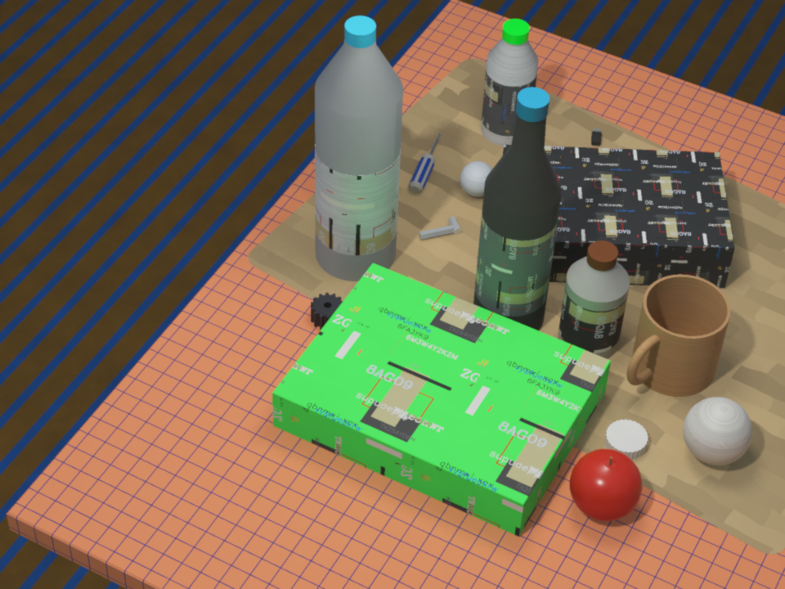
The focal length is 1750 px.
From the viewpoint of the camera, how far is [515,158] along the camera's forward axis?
5.478 ft

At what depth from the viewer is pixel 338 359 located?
173.1 centimetres

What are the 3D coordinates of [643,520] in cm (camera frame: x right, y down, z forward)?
(24.0, 21.7, 167.2)

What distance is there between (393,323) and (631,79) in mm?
543

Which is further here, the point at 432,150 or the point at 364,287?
the point at 432,150

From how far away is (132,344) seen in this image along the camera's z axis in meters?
2.822

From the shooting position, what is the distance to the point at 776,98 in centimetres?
329.1

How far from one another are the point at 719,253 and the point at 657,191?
101 mm

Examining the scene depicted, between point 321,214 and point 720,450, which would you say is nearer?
point 720,450

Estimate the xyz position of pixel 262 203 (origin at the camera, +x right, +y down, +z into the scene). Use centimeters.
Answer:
(-22.7, -16.0, 305.6)

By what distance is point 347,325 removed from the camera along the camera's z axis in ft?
5.782

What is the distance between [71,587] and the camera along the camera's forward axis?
250.3 cm

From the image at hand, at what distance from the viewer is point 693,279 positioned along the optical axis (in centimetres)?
177.2

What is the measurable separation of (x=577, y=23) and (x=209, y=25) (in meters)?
0.720

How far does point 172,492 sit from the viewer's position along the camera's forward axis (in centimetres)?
167.9

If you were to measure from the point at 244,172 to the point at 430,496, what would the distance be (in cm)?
151.5

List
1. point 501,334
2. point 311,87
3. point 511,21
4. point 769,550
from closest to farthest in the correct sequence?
point 769,550, point 501,334, point 511,21, point 311,87
